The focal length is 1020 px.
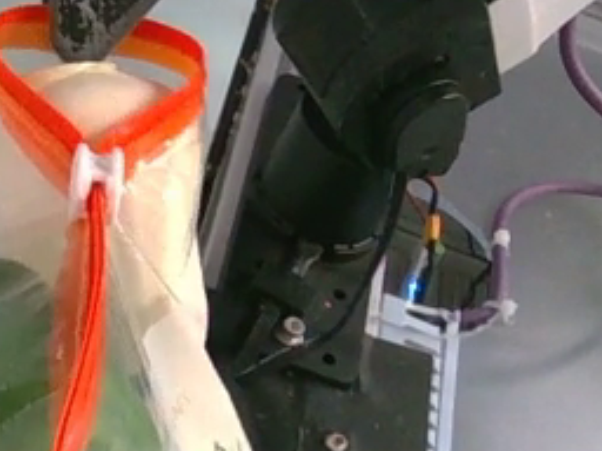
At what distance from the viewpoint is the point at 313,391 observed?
1.480 feet

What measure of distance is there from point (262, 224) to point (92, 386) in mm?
337

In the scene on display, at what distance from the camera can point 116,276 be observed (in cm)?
18.9

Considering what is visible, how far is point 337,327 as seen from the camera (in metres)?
0.471

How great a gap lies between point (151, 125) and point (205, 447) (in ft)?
0.233

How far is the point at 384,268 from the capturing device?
522 mm

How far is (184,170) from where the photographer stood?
0.236 metres

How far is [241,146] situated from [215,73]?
2.47 inches

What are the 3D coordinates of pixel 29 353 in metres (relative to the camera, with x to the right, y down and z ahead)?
(-0.045, 0.021, 0.164)

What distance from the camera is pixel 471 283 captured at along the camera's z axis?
1.768ft

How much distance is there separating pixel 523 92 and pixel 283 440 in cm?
33.1

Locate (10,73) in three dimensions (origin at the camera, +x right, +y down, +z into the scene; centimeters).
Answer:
(-6.4, -3.4, 22.2)

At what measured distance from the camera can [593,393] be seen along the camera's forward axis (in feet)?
1.717

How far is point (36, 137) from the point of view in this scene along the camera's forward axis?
8.14 inches

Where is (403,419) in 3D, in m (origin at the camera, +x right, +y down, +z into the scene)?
(0.043, 0.086, 0.462)

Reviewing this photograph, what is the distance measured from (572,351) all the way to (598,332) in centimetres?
2.4

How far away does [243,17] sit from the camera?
0.633 m

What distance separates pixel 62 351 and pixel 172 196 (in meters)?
0.072
